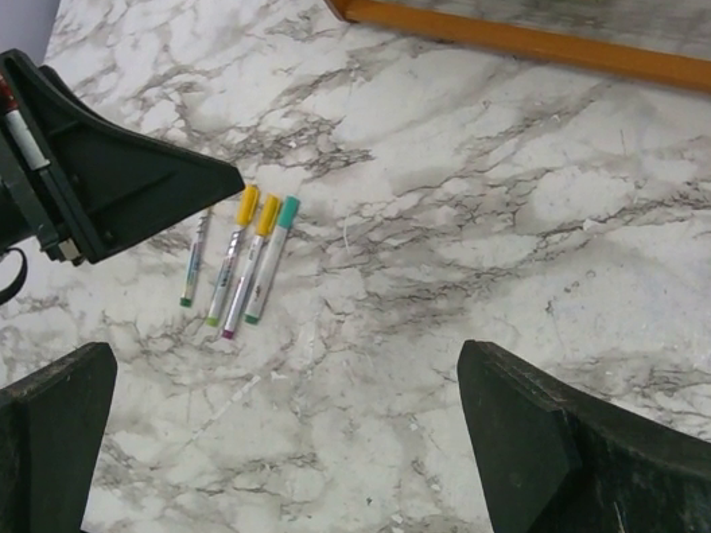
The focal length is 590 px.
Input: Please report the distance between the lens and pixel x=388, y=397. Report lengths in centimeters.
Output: 45.6
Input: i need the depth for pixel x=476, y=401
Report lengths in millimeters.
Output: 138
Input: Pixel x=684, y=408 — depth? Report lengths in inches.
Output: 14.7
